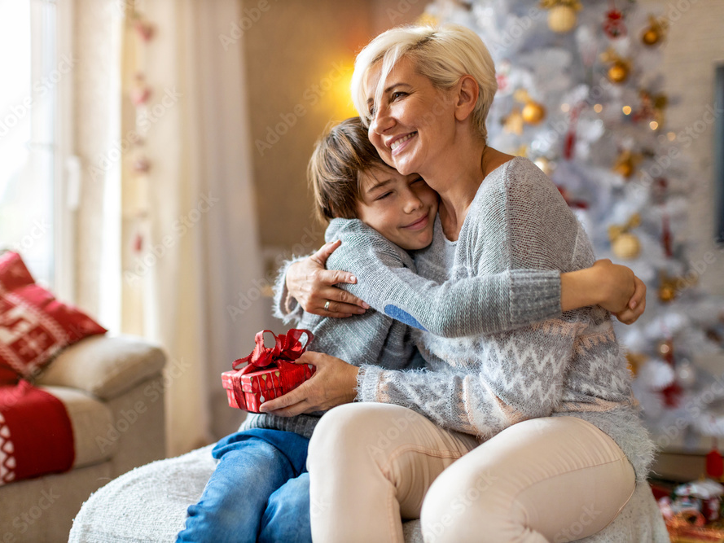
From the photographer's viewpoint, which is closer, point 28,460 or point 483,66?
point 483,66

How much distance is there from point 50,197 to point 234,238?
0.87 metres

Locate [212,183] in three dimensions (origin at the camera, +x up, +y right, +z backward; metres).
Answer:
(0.43, -0.72, -3.16)

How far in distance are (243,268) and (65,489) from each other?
156cm

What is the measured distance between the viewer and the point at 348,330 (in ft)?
4.39

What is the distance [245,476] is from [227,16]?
2.69 metres

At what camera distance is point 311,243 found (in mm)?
3919

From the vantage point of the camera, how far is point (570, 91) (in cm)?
261

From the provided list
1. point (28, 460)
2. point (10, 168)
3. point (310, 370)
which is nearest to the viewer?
point (310, 370)

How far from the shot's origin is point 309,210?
399 centimetres

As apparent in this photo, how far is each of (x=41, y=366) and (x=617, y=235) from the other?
2.14m

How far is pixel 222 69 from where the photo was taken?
3.21 m

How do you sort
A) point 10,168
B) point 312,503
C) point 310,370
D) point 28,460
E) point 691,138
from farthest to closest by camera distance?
point 691,138
point 10,168
point 28,460
point 310,370
point 312,503

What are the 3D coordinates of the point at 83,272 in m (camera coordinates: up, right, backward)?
(0.00, -1.32, -3.07)

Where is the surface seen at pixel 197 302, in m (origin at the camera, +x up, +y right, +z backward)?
(-0.14, -0.77, -3.04)

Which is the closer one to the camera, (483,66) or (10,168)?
(483,66)

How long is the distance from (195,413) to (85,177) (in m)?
1.22

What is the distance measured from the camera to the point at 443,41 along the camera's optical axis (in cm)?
124

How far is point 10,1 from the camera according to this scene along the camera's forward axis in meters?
2.84

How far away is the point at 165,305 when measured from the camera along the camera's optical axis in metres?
2.93

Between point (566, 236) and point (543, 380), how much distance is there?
0.25m

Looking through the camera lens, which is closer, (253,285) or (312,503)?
(312,503)

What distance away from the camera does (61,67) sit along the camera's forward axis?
2.99 m
